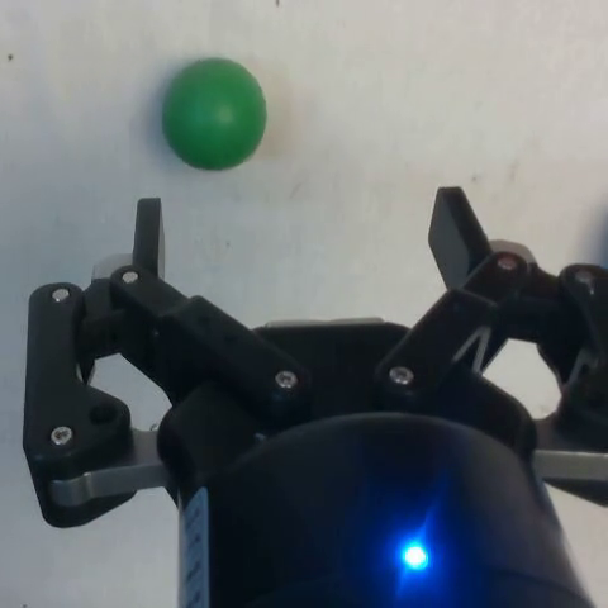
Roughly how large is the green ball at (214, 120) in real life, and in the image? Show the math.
Actual size ≈ 4.4 cm
Endpoints: (214, 57), (214, 170)
Size in the image = 170 - 57 = 113 px
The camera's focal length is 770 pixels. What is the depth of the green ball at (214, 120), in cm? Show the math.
Depth = focal length × actual size / size in the image = 770 × 4.4 / 113 = 30.0 cm
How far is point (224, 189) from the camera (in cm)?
36.3
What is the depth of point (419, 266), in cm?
39.1
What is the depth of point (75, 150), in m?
0.351
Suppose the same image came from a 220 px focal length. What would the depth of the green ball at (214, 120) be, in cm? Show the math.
Depth = focal length × actual size / size in the image = 220 × 4.4 / 113 = 8.6 cm
